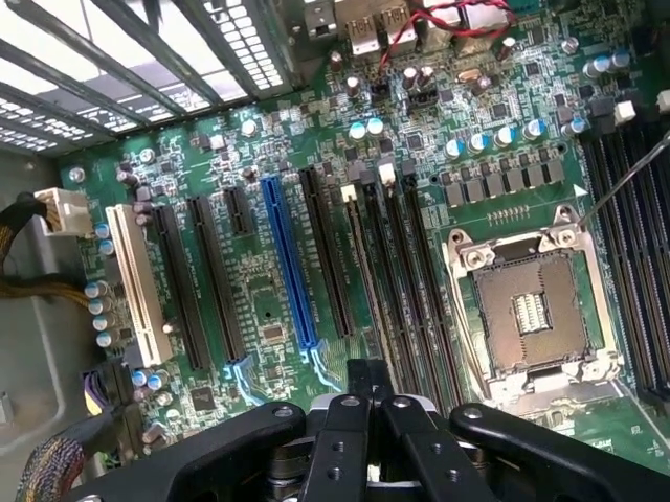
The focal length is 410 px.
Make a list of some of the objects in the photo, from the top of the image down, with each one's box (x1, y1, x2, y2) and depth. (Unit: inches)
1. green motherboard: [60, 0, 670, 474]; 8.7 in
2. red wire: [379, 0, 514, 74]; 7.2 in
3. white power connector: [34, 188, 93, 237]; 8.2 in
4. black cable bundle: [0, 192, 88, 306]; 6.6 in
5. black cable bundle: [15, 410, 116, 502]; 6.0 in

